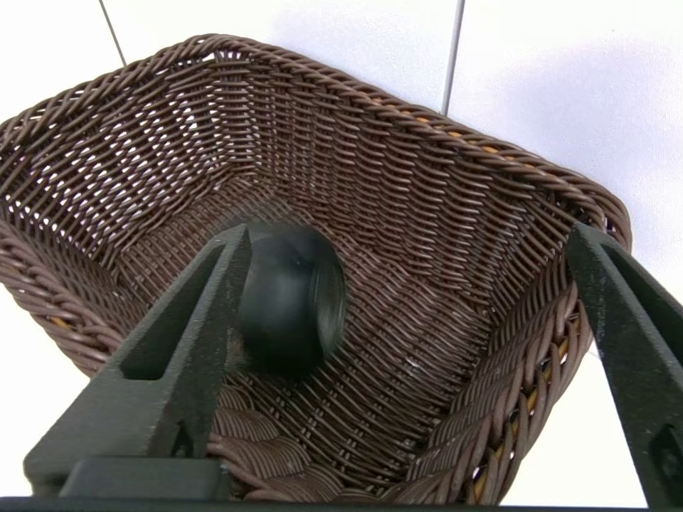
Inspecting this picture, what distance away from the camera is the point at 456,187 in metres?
0.26

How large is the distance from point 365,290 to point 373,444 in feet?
0.33

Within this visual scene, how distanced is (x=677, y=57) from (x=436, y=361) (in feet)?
0.60

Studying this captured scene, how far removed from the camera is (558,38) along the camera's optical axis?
195mm

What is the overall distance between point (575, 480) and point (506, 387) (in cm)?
12.2

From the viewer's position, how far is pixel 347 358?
0.27m

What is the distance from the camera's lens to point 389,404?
253 mm

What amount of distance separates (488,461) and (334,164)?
0.733 feet

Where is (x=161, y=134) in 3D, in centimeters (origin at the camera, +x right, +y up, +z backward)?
(-11.8, 8.0, -31.3)

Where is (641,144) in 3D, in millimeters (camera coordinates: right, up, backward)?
(130, 49, -194)

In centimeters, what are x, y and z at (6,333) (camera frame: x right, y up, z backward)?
(-20.4, -4.8, -29.2)

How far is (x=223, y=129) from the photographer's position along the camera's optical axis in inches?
13.40

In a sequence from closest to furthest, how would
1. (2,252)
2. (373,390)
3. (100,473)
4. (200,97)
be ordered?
(100,473) < (2,252) < (373,390) < (200,97)

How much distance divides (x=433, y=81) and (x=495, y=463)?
0.20m

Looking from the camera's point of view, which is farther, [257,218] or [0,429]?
[257,218]

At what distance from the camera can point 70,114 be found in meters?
0.27

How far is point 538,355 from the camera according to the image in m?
0.16

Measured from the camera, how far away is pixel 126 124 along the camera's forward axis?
0.960 ft

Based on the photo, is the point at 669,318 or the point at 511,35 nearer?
the point at 669,318

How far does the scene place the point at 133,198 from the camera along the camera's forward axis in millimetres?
312

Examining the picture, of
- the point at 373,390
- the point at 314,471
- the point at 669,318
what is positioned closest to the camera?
the point at 669,318

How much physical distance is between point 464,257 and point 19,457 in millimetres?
260

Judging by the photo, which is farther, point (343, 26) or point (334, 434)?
point (343, 26)
